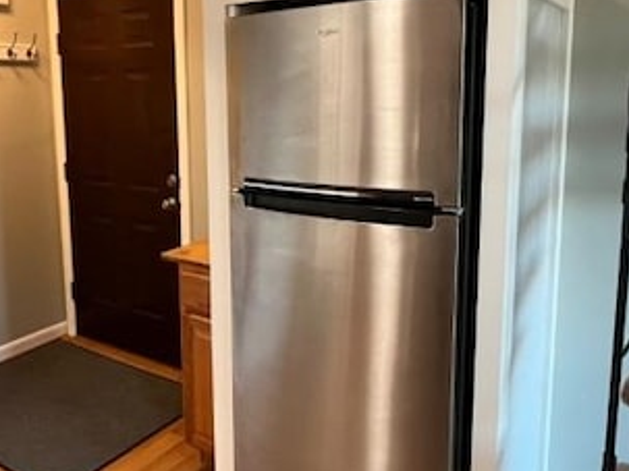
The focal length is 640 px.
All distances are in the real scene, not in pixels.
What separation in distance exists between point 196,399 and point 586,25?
6.41ft

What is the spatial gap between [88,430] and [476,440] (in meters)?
1.86

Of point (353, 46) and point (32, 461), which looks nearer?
point (353, 46)

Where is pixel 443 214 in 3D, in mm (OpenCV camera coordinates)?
(314, -57, 1638)

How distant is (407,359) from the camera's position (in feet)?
5.77

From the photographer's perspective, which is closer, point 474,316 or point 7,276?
point 474,316

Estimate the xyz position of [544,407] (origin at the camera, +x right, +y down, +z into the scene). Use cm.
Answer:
(80, 60, 243)

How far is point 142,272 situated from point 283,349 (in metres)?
1.78

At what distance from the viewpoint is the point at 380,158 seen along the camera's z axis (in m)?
1.67

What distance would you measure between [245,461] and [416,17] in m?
1.48

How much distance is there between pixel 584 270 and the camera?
7.68ft

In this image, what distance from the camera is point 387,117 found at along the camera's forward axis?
64.6 inches

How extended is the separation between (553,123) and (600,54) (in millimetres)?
316

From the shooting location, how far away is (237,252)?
78.0 inches

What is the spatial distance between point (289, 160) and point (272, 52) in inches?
12.1

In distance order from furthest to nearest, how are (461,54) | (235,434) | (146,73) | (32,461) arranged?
(146,73) → (32,461) → (235,434) → (461,54)

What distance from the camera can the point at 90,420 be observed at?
2.97 meters

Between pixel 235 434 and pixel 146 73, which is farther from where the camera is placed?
pixel 146 73

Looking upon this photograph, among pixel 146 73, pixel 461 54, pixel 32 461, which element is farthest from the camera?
pixel 146 73

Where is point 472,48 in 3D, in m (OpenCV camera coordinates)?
(0.38, -0.46, 1.56)

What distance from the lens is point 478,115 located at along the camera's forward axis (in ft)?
5.28

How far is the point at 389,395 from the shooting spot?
1805 mm

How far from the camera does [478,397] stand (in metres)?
1.76
